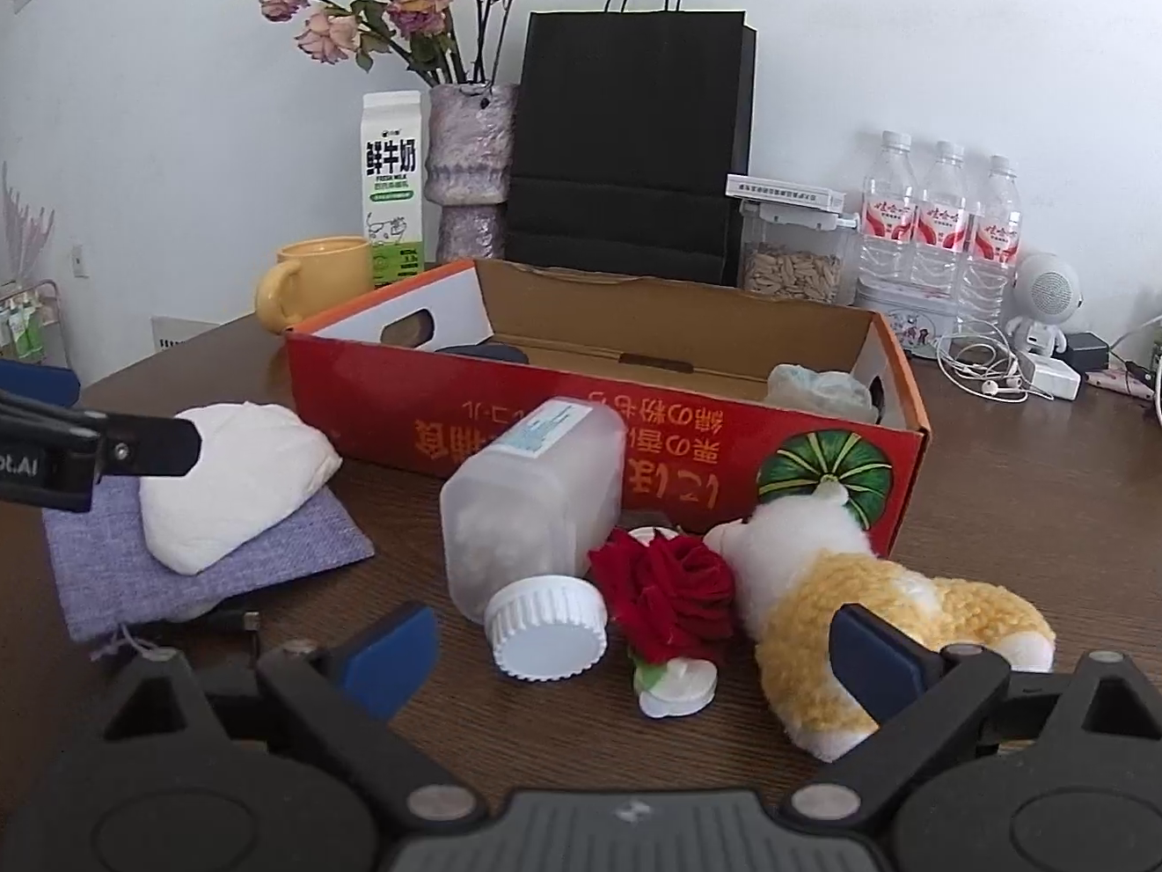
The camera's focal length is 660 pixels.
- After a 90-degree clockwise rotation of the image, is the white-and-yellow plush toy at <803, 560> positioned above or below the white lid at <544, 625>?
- Below.
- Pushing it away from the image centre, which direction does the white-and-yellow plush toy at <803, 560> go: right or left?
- Right.
